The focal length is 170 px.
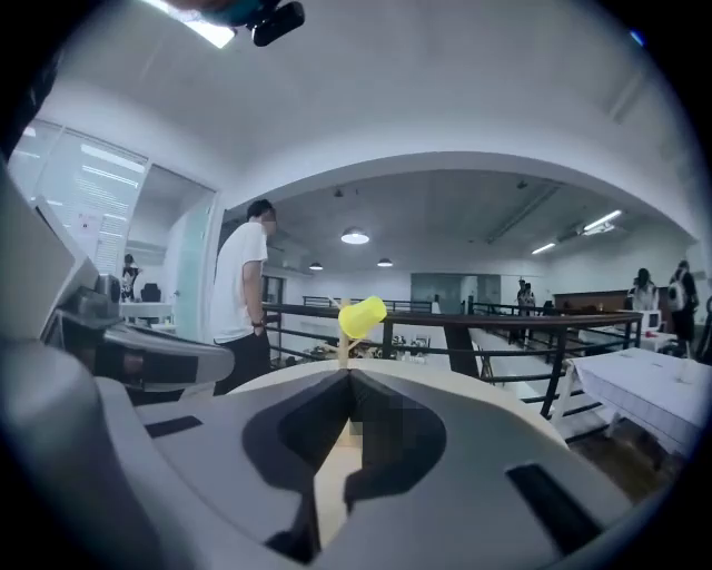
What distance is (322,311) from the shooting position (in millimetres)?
1277

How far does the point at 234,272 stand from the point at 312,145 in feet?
5.047

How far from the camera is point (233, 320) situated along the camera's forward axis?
785 millimetres

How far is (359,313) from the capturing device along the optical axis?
0.309 metres

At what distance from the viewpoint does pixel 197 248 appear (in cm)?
163.1

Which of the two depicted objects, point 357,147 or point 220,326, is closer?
point 220,326

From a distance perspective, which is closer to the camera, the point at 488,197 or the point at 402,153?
the point at 402,153

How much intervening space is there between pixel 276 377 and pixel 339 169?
1542mm

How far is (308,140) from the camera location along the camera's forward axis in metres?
1.454

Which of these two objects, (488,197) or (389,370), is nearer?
(389,370)

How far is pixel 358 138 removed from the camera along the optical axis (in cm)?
123.1

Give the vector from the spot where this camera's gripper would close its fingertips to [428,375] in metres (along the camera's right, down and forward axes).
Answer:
(0.351, 0.348, 0.565)

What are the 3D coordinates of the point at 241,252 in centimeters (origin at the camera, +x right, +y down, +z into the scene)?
(-60.6, -19.1, 81.8)

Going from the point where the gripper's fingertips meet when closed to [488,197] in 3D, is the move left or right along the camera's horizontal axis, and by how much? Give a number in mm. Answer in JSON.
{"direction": "right", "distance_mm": 3143}

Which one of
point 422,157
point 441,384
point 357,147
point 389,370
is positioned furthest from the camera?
point 357,147

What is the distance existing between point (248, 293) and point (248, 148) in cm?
262.7

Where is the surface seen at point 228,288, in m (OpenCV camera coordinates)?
(-0.674, 0.010, 0.796)

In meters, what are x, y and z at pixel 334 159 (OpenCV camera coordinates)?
(-0.163, -1.128, 1.283)

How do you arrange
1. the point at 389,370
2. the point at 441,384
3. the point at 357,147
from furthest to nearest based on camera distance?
the point at 357,147 > the point at 389,370 > the point at 441,384

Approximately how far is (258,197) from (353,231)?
1662mm

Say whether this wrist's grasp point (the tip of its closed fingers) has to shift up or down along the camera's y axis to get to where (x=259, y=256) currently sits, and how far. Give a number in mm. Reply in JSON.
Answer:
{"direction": "up", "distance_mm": 219}

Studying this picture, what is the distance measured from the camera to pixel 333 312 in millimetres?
1243

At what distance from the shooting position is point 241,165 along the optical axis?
6.132 ft

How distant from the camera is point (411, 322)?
103.6 cm

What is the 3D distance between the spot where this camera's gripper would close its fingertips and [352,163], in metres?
1.544

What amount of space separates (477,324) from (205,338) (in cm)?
264.1

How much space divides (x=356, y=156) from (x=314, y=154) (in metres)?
0.491
